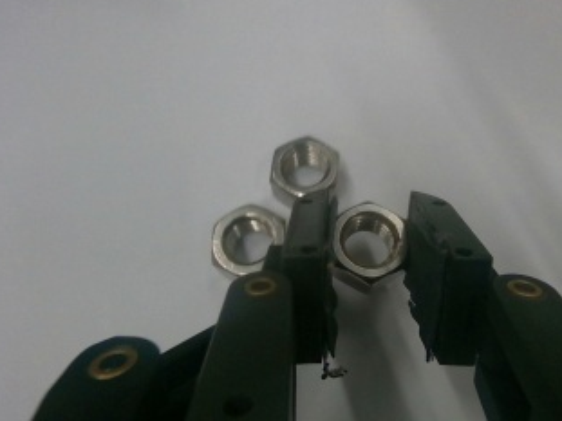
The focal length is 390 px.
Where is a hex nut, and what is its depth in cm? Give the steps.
Pixel: (365, 217)
Endpoints: (369, 203), (369, 288)
Apparent span = 288 - 203 = 85 px
Actual span: about 2.1 cm
Depth = focal length * actual span / apparent span = 390 * 2.1 / 85 = 9.6 cm
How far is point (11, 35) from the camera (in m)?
0.162
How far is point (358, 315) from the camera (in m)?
0.111
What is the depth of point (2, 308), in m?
0.114
